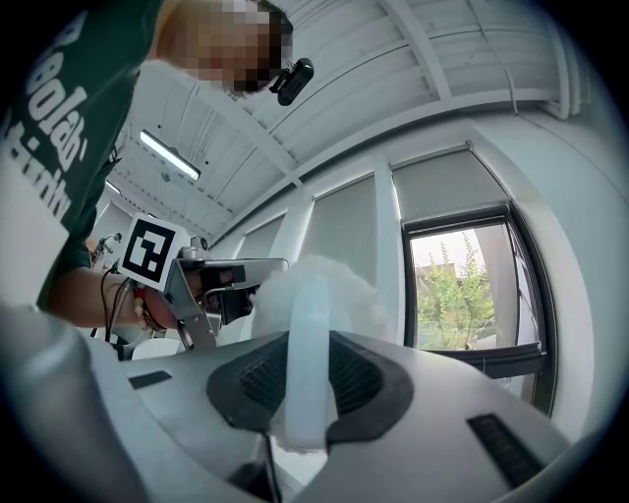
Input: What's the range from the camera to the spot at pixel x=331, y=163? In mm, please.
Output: About 1427 mm from the camera.
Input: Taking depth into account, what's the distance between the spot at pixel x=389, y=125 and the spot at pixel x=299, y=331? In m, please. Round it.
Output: roughly 1.47 m
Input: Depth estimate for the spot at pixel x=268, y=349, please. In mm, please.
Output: 74 mm from the camera.
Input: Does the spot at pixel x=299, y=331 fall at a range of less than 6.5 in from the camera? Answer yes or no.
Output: Yes
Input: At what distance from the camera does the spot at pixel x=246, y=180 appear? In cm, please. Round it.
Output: About 188 cm from the camera.
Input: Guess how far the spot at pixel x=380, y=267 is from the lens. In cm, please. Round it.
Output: About 58 cm from the camera.
